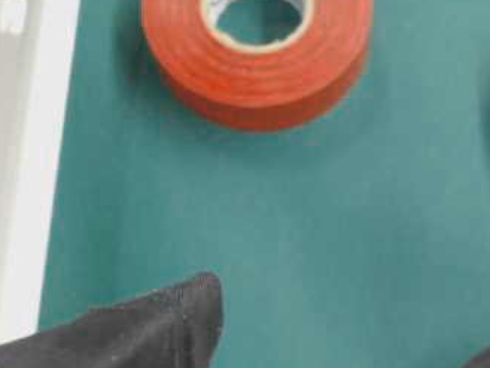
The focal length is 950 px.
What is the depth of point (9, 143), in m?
0.306
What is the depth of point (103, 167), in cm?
30.4
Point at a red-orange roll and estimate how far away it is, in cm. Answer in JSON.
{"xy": [279, 85], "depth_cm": 29.6}
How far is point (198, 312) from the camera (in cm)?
15.4
